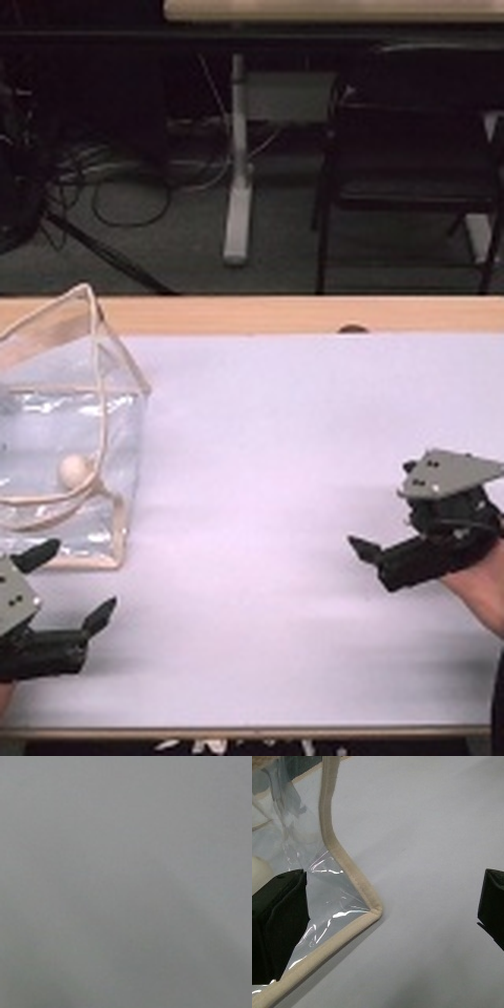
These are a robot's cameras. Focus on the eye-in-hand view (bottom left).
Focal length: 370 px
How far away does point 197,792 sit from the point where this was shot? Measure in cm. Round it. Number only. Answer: 25
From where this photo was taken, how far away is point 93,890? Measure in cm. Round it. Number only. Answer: 19
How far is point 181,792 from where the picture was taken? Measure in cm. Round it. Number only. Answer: 25
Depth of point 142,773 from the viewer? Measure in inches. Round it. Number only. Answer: 10
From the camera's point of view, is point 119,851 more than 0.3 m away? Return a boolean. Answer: false
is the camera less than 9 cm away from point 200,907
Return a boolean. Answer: false
